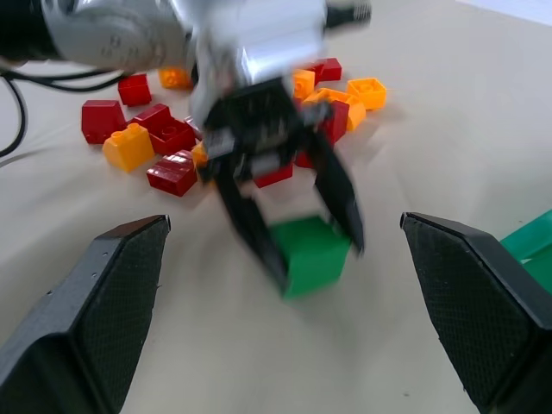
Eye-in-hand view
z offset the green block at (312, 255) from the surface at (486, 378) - 108 mm
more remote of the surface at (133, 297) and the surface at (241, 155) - the surface at (241, 155)
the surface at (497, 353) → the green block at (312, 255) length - 113 mm
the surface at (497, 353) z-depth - 63 mm
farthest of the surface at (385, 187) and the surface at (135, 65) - the surface at (385, 187)
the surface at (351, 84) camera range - 342 mm
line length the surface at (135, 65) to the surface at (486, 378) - 235 mm
